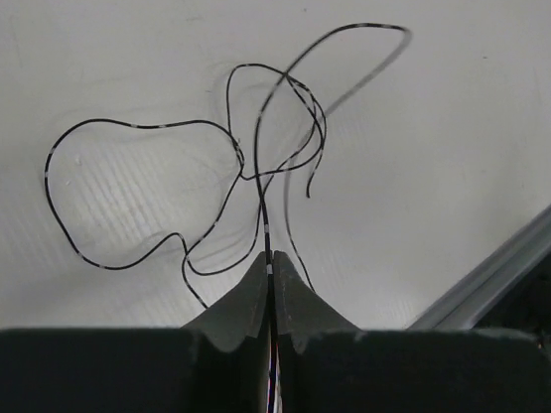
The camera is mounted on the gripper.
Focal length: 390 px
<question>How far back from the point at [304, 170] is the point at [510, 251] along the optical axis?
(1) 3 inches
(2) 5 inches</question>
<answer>(2) 5 inches</answer>
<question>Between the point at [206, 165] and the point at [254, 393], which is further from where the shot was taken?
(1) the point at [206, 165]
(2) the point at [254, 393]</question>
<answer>(1) the point at [206, 165]</answer>
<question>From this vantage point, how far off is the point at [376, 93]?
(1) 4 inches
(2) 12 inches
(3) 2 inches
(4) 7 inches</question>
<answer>(2) 12 inches</answer>
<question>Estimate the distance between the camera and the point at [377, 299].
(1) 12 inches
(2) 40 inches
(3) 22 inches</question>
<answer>(1) 12 inches</answer>
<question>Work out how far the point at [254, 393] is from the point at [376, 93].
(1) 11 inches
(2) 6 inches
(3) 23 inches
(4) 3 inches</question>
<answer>(1) 11 inches</answer>
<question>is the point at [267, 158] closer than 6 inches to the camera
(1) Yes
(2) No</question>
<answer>(2) No</answer>
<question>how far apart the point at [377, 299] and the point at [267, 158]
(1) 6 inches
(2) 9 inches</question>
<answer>(1) 6 inches</answer>
